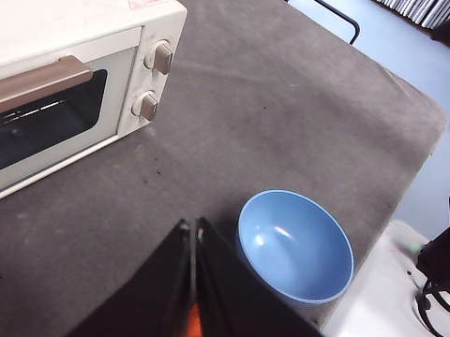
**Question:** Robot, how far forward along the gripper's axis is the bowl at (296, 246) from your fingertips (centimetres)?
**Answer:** 32.3 cm

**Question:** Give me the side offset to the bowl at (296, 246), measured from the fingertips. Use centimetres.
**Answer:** Right: 12.6 cm

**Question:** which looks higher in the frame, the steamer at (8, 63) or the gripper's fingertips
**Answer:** The steamer at (8, 63)

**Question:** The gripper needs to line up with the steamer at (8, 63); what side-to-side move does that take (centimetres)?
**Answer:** Left: 13.9 cm

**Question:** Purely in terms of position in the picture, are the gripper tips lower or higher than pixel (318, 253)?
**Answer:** Higher

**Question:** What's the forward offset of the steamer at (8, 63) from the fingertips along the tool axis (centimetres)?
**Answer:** 20.4 cm

